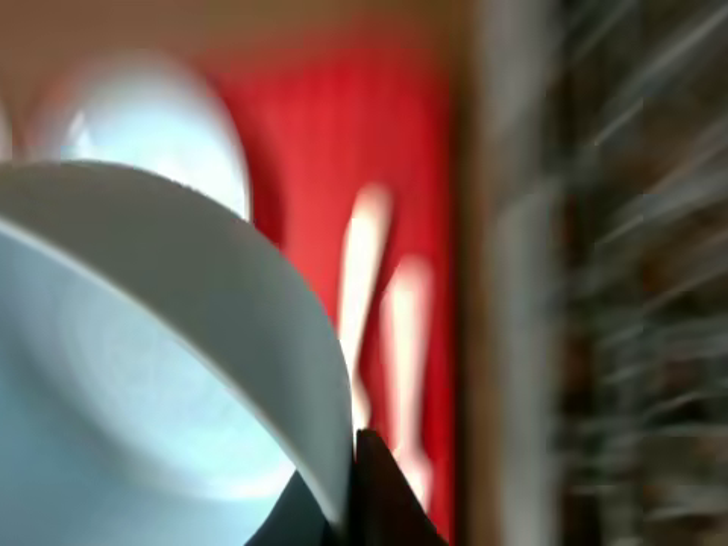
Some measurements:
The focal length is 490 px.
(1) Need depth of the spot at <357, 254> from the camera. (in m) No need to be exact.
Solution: Somewhere near 0.28 m.
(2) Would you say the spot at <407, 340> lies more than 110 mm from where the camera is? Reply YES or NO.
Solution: YES
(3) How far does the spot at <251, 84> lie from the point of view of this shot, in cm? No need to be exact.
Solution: It's 31 cm away.
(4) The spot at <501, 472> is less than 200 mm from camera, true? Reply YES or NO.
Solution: NO
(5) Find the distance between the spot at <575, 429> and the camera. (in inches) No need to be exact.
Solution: Close to 10 in.
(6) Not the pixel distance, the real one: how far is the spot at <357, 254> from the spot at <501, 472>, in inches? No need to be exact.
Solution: 6 in or so.
